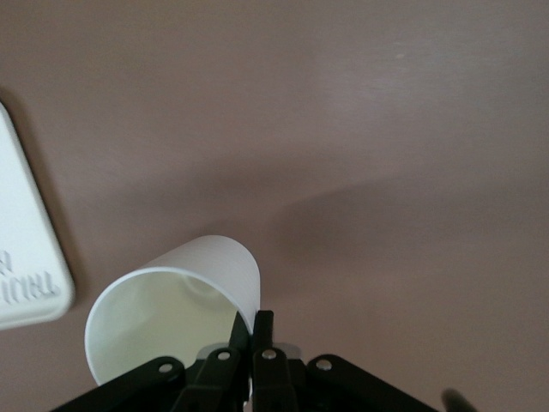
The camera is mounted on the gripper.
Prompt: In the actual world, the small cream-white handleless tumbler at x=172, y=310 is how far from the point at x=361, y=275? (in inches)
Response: They're about 6.3 inches apart.

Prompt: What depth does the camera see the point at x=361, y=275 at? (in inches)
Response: It's roughly 11.2 inches from the lens.

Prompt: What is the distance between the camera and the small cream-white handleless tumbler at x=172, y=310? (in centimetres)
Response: Close to 20.0 centimetres.

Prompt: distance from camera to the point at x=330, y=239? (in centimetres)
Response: I'd say 28.1 centimetres.

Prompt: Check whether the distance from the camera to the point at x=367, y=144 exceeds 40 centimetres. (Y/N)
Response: N

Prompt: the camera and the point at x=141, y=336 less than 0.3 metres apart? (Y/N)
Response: Y

